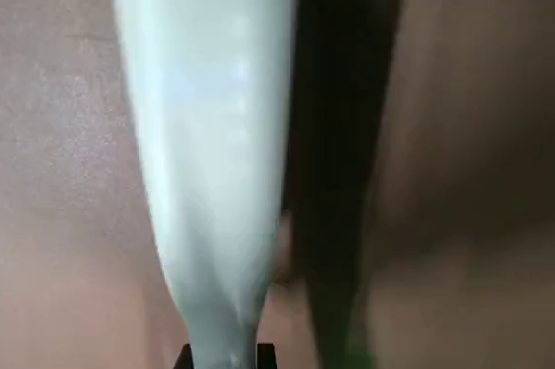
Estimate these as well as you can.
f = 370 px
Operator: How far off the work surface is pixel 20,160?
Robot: around 0cm
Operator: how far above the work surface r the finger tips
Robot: around 4cm
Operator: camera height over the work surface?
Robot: around 14cm
